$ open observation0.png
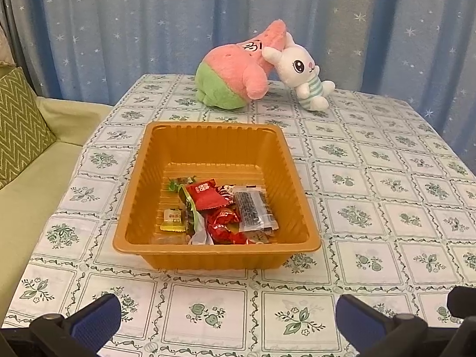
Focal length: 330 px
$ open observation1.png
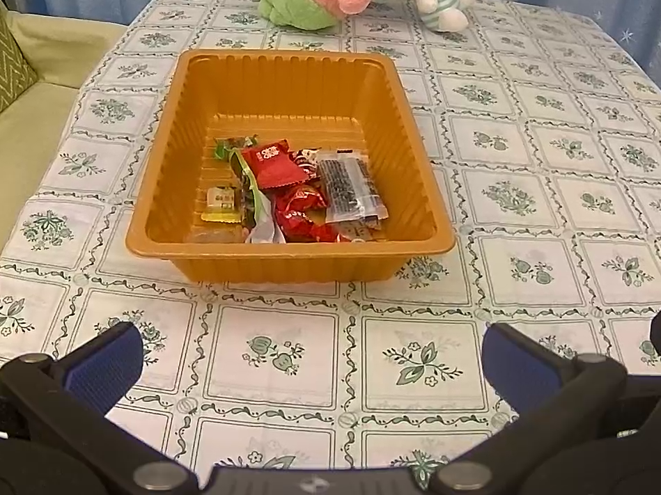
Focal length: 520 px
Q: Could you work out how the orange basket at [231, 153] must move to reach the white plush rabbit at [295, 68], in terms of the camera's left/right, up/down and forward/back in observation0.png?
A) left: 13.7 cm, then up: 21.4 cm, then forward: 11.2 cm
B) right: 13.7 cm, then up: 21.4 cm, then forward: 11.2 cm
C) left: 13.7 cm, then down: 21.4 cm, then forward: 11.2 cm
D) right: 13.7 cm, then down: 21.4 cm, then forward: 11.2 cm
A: B) right: 13.7 cm, then up: 21.4 cm, then forward: 11.2 cm
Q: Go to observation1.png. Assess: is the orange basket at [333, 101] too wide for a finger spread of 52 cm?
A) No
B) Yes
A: A) No
